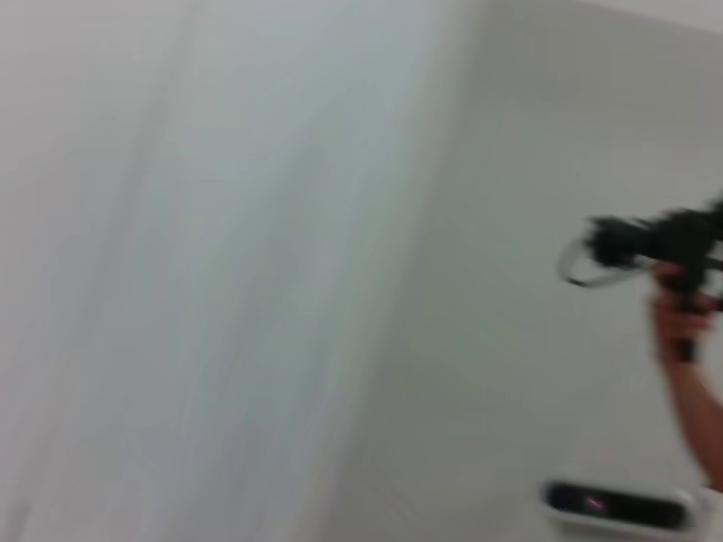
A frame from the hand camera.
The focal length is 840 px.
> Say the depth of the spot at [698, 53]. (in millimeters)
roughly 1666 millimeters
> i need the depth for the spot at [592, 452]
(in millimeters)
roughly 1540 millimeters
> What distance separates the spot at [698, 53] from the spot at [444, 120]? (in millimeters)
roughly 500 millimeters
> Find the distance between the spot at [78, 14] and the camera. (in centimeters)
roughly 57.1 centimeters
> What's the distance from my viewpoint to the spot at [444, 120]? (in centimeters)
roughly 168.5 centimeters
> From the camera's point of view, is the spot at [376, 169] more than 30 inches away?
yes
